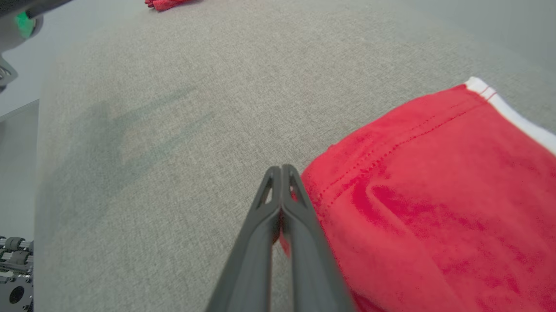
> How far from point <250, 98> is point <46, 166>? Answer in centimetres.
21.2 centimetres
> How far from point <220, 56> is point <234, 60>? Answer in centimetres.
2.1 centimetres
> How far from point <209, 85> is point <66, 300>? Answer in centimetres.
19.6 centimetres
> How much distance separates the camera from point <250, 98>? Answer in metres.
0.210 metres
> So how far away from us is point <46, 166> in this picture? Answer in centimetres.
22.1 centimetres
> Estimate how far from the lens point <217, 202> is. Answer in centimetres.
15.8 centimetres
